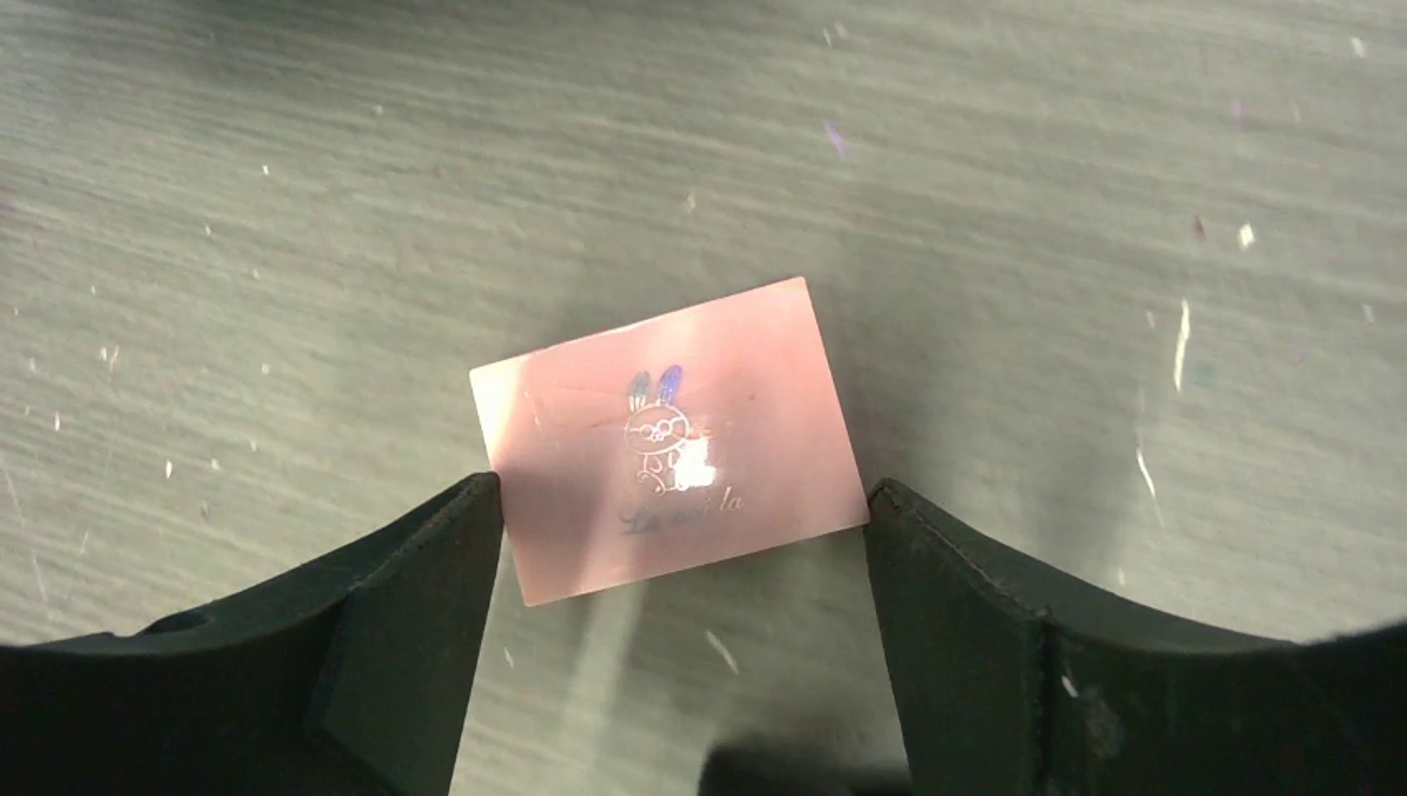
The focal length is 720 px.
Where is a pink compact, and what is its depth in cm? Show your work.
Pixel: (671, 456)
Endpoints: (635, 323), (699, 564)
Span in the image = sqrt((699 - 635)**2 + (564 - 323)**2) = 249 px
Actual span ~ 5.0 cm
Depth = focal length * actual span / span in the image = 720 * 5.0 / 249 = 14.5 cm
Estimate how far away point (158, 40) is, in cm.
18.0
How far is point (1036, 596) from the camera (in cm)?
8.3
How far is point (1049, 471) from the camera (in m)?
0.147
